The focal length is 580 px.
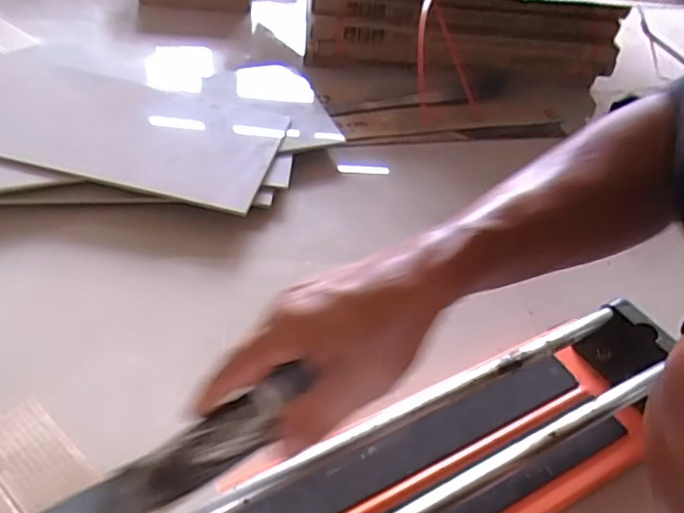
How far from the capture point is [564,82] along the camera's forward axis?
1.182 meters

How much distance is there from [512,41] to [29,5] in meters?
1.111

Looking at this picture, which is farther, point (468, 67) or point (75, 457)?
point (468, 67)

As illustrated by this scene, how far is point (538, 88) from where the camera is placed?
1174mm

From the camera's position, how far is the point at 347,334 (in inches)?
11.14

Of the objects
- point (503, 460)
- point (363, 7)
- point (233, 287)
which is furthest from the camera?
point (363, 7)

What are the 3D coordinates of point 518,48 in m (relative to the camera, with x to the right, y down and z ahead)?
(0.346, -0.408, 1.169)

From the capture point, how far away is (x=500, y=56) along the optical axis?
3.832 feet

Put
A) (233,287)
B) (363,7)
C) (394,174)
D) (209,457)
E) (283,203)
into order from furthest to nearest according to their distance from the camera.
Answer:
(363,7)
(394,174)
(283,203)
(233,287)
(209,457)

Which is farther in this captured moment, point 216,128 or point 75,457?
point 216,128

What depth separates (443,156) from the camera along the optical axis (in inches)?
40.15

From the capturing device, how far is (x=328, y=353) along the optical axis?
0.283 meters

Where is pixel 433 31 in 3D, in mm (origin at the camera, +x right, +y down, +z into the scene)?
(180, -445, 1173)

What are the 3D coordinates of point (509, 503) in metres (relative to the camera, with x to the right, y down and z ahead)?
(0.158, 0.234, 0.542)

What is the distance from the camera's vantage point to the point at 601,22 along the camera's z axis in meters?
1.191

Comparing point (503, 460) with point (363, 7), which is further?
point (363, 7)

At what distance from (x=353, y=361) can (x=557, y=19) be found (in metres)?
1.121

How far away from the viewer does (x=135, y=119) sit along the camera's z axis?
901 millimetres

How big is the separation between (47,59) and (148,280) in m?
0.586

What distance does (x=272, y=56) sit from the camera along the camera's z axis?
1422 millimetres

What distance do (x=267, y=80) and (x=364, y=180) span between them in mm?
277

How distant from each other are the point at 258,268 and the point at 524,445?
1.338 feet

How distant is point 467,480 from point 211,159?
0.588 m
